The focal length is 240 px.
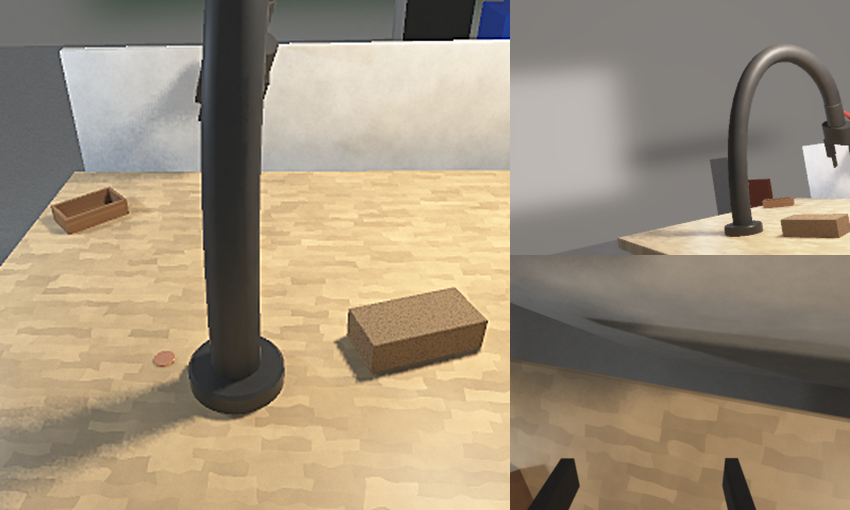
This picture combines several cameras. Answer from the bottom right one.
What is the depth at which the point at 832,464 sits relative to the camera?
16.4cm

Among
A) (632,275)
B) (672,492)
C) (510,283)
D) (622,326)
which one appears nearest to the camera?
(632,275)

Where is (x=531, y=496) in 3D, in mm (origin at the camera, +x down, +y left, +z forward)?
(109, 142, 226)

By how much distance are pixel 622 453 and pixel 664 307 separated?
134 millimetres

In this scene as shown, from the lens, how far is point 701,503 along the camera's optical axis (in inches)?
7.33

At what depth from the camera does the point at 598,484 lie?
0.209 metres

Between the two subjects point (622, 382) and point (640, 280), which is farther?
point (622, 382)

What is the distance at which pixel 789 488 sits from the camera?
0.171 metres

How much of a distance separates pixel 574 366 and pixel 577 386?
2.974 ft

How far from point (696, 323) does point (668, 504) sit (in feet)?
0.571

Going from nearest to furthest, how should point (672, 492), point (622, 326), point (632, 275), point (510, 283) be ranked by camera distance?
point (632, 275), point (672, 492), point (510, 283), point (622, 326)

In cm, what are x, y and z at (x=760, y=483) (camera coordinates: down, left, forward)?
(7.5, -6.0, 17.6)

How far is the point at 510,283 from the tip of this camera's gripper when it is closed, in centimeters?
22.4

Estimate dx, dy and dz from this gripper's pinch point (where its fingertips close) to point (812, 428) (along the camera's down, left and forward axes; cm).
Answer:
(-0.4, -10.7, 6.9)

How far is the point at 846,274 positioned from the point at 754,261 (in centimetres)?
4.3

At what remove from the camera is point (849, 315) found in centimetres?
15.8

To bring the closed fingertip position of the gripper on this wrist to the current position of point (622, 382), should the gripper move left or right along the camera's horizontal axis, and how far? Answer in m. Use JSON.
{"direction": "left", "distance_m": 0.038}

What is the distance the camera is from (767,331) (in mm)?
235

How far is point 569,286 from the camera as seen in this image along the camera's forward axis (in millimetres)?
195

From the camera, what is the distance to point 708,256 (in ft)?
0.376

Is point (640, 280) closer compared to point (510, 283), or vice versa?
point (640, 280)

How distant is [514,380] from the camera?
0.236m

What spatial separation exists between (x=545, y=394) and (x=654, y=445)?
12.0 cm

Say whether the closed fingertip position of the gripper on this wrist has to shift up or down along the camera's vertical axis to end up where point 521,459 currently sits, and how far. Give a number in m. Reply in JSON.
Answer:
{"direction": "down", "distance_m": 0.039}

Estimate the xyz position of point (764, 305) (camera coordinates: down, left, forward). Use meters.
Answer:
(-0.054, -0.059, 0.165)

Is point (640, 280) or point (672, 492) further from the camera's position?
point (672, 492)
